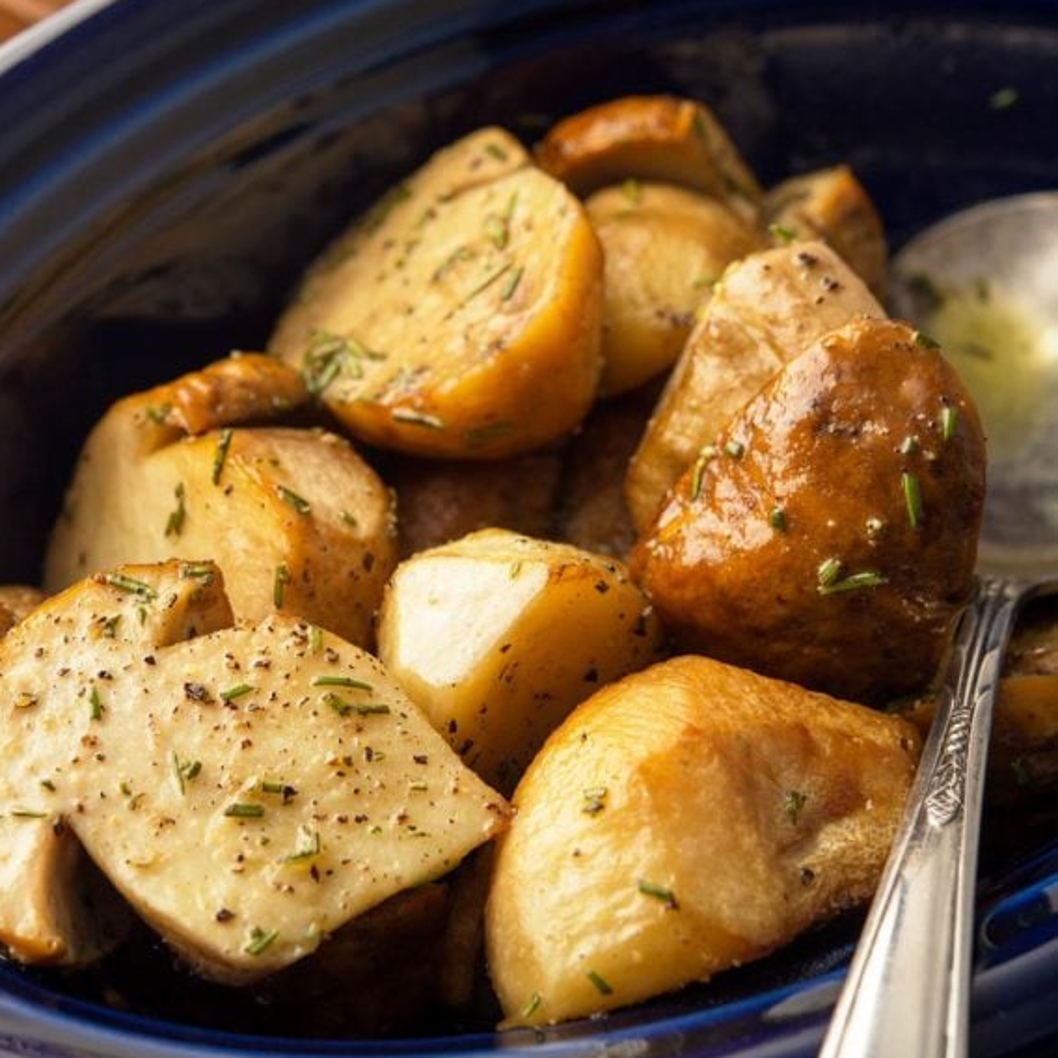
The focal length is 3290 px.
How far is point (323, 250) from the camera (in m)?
0.449
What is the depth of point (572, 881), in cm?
34.7
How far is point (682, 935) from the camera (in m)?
0.344
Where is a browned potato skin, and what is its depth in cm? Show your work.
Location: (684, 837)
Opposite edges: (490, 947), (898, 718)
Size in pixels = √((898 − 490)² + (947 − 718)²) = 468 px
Real size ≈ 5.0 cm
Distance = focal length × real size / size in pixels = 3290 × 5.0 / 468 = 35.1 cm
